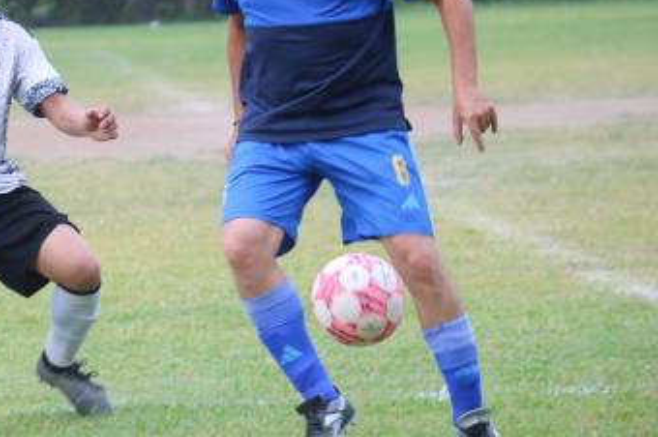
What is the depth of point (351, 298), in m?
10.772
